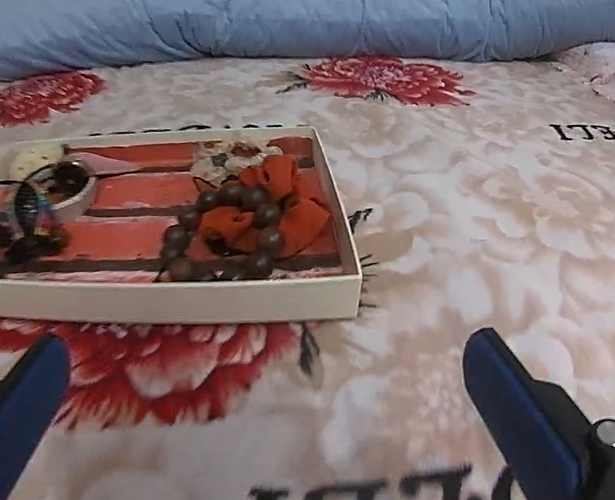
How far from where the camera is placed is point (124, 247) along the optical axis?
1.157ft

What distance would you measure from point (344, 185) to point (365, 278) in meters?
0.132

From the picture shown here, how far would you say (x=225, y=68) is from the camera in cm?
75.7

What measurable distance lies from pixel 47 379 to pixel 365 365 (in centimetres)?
20.4

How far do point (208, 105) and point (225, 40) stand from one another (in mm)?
257

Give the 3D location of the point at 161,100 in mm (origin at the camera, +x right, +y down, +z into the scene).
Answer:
(-206, -209, 631)

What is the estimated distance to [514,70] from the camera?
30.86 inches

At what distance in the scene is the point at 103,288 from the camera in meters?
0.269

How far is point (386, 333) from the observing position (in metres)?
0.294

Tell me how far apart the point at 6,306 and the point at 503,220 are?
383 millimetres

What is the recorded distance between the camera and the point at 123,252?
0.349 metres

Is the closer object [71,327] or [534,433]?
[534,433]

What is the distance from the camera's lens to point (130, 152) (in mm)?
461

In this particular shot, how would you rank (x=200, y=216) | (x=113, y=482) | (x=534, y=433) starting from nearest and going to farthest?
1. (x=534, y=433)
2. (x=113, y=482)
3. (x=200, y=216)

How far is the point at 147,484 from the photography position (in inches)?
8.02

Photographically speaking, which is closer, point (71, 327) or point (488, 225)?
point (71, 327)

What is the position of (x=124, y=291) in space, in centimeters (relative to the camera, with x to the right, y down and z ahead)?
(-10.8, 2.6, 27.1)

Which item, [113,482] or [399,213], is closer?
[113,482]

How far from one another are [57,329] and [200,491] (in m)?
0.151

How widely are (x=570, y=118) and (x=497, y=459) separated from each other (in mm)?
541

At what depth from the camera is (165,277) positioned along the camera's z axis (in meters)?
0.327

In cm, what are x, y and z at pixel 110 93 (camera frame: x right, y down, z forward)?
(-30.7, -24.0, 67.3)

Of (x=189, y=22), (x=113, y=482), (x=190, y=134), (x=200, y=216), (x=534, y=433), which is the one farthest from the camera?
(x=189, y=22)
